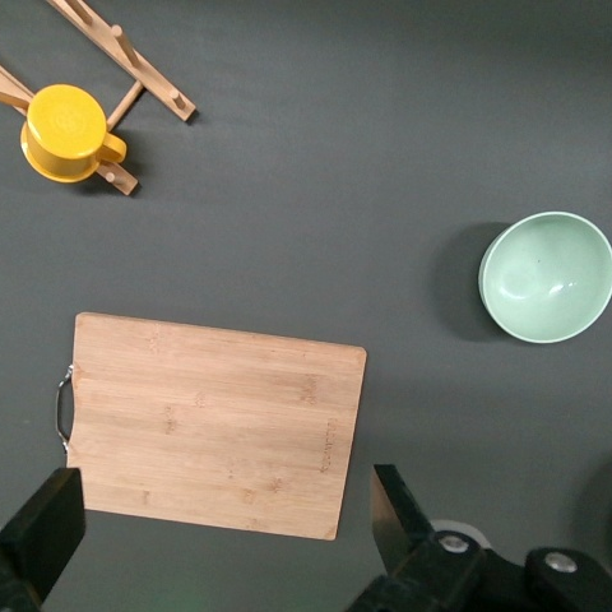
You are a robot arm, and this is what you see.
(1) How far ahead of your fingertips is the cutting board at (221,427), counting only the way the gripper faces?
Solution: Approx. 402 mm
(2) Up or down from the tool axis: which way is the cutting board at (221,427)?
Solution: Down
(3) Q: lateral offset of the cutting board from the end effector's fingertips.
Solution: 36 mm to the left
